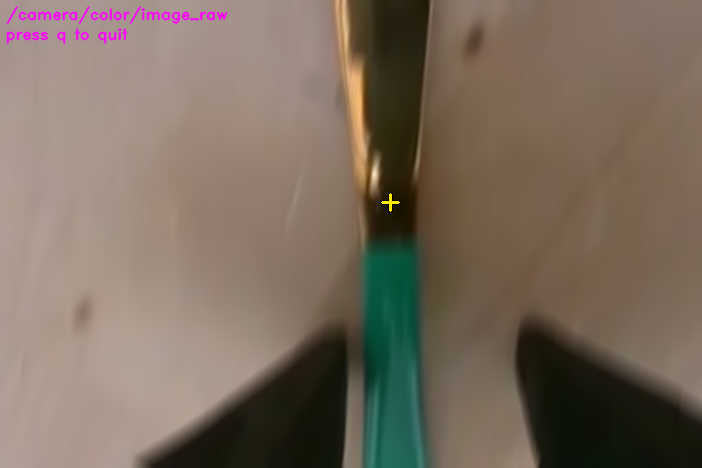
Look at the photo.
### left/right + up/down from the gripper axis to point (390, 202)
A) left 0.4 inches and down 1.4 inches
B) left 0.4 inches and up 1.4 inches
B

